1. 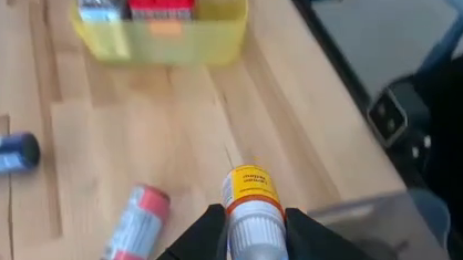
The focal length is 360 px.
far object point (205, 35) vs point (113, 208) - Point (205, 35).
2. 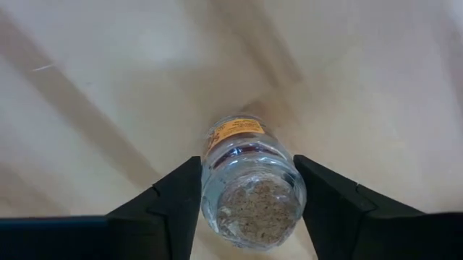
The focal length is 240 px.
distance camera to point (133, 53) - 4.5 in.
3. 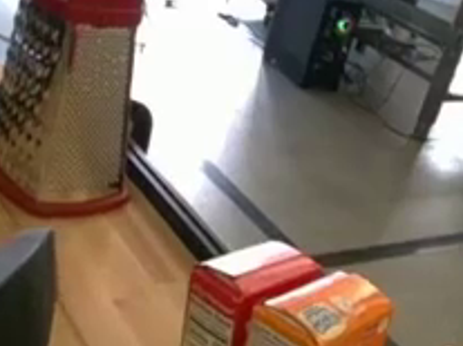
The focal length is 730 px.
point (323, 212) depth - 101.1 in.
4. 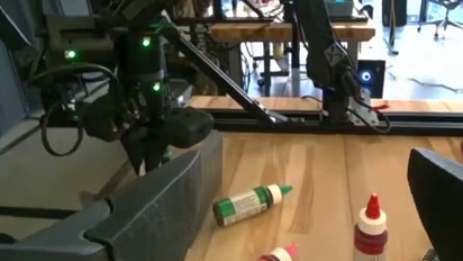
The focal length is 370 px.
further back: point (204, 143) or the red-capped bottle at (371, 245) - Point (204, 143).
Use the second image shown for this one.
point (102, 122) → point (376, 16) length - 5.9 in.
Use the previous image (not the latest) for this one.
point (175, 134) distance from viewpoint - 112.7 in.
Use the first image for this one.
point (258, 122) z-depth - 15.0 in.
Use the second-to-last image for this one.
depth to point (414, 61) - 137.4 in.
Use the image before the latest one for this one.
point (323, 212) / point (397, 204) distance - 14.7 in.
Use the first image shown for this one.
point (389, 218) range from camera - 12.8 in.
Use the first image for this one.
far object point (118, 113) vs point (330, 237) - Point (118, 113).
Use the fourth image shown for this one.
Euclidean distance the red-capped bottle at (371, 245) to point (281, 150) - 13.1 in.
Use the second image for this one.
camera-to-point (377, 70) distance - 4.9 in.
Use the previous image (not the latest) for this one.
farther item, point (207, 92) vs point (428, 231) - Point (207, 92).
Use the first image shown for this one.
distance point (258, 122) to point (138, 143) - 5.0 in.
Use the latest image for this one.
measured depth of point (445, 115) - 27.8 in.
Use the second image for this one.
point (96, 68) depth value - 4.6 in.
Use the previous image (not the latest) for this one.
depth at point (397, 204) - 109.5 in.
